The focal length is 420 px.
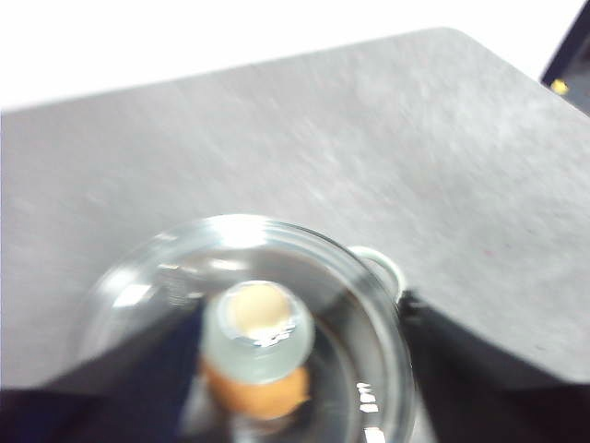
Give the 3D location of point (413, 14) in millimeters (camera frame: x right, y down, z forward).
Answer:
(246, -458, 927)

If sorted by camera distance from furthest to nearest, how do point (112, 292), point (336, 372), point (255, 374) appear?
point (336, 372), point (112, 292), point (255, 374)

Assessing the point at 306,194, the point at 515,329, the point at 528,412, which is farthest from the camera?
the point at 306,194

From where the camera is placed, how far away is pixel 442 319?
0.11 meters

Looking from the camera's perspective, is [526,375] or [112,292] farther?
[112,292]

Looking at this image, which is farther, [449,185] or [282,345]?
[449,185]

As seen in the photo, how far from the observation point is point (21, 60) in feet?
1.90

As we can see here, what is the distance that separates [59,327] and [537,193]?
2.225 feet

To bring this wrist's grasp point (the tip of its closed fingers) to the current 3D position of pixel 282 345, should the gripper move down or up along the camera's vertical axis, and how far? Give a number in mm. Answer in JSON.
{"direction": "down", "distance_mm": 51}

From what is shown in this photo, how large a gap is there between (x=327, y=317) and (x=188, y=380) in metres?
0.29

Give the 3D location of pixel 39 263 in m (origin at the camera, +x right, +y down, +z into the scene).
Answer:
(-0.293, 0.046, 0.470)

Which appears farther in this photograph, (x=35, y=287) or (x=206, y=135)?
(x=206, y=135)

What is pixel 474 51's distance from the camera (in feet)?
3.09

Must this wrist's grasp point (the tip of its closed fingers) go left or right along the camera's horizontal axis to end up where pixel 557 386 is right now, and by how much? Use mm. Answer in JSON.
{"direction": "right", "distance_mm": 41}

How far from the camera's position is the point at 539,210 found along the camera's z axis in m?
0.64

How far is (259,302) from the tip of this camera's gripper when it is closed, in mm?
134

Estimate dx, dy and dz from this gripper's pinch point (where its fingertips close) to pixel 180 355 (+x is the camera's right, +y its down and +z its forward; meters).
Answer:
(-0.031, 0.007, -0.025)

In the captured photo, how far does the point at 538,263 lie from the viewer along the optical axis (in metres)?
0.57

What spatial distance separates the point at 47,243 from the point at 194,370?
0.45 m

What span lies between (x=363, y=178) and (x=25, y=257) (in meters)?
0.45

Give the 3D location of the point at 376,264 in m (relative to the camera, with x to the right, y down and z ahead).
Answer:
(0.068, 0.039, 0.381)

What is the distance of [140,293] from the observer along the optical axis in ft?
1.07

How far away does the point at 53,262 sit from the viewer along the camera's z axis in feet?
1.55

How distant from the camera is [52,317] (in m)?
0.43

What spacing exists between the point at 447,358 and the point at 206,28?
0.71 m

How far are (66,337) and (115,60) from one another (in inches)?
16.92

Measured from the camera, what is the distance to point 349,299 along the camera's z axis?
0.36 metres
